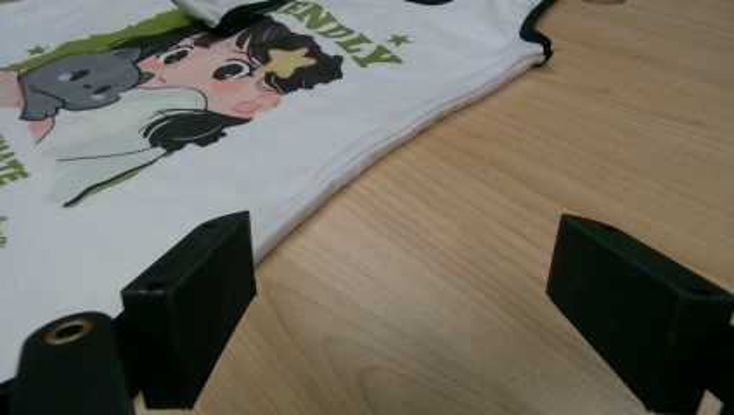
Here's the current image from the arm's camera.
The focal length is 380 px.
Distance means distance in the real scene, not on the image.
est. distance pixel 483,37 to pixel 549,161 ... 12.9cm
depth of pixel 379,80 ... 22.6cm
distance from pixel 679,350 to pixel 379,80 ... 19.7cm
which farther pixel 483,37 or pixel 466,76 ... Pixel 483,37
camera-nearest of pixel 679,350 and pixel 527,355 ... Pixel 679,350
pixel 549,161 distance from lens ... 18.4cm
